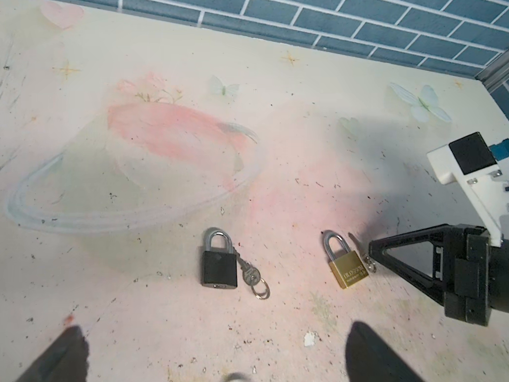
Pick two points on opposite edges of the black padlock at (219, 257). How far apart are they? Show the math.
Real span ≈ 5.4 cm
Edges: (219, 229), (219, 287)
Apparent span = 287 − 229 = 58 px
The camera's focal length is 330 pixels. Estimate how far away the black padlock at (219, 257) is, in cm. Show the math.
Distance from the camera = focal length × real span / apparent span = 330 × 5.4 / 58 = 30.7 cm
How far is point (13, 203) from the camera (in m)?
0.294
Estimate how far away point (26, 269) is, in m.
0.270
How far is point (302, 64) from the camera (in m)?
0.528
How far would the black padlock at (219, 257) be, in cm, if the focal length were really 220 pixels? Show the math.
Distance from the camera = focal length × real span / apparent span = 220 × 5.4 / 58 = 20.5 cm
